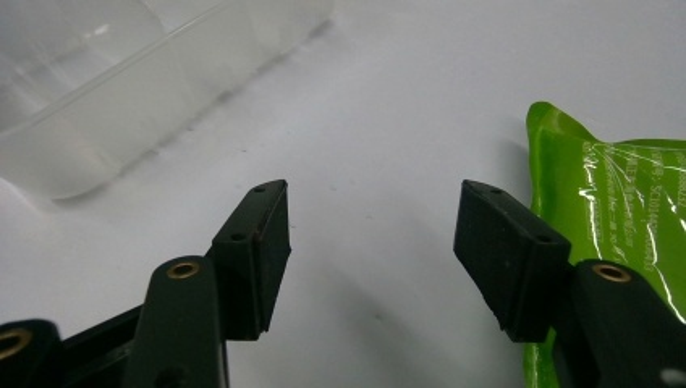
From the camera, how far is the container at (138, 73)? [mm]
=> 154
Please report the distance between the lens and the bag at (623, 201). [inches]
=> 5.2
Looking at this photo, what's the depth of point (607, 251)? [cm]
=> 12.8
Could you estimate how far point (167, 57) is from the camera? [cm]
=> 16.1
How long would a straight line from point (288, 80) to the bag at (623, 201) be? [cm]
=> 17.8
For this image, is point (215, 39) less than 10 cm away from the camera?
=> no
